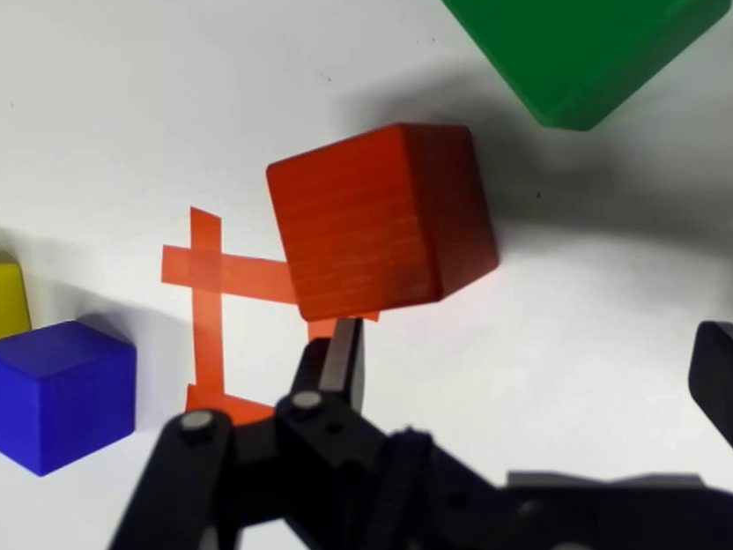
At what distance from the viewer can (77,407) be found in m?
0.290

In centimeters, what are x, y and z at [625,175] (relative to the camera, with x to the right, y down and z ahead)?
(7.8, -3.0, 17.7)

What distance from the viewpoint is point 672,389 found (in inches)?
7.15

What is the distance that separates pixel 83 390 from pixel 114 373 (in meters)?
0.016

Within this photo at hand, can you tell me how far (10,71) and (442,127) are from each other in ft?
0.845

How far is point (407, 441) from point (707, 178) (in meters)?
0.127

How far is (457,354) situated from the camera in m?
0.218

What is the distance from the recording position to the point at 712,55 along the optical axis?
0.523ft

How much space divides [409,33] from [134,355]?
8.22 inches

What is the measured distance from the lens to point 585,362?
0.637ft

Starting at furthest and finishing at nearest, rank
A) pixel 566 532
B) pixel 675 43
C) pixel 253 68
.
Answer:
pixel 253 68, pixel 675 43, pixel 566 532

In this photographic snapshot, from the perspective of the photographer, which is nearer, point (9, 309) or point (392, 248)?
point (392, 248)

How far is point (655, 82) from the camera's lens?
0.168m

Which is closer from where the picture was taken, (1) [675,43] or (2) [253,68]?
(1) [675,43]

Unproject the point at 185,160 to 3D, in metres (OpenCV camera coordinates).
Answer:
(-0.079, -0.050, 0.270)

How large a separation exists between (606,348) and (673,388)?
0.023 metres

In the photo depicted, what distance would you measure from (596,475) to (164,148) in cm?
22.2

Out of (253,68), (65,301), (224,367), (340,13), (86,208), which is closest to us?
(340,13)

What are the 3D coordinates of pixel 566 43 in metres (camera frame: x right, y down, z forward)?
(0.045, -0.052, 0.131)

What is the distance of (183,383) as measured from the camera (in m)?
0.298

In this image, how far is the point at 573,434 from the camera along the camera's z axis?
201mm

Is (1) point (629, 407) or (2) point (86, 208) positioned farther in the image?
(2) point (86, 208)

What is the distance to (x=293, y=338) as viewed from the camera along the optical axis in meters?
0.257
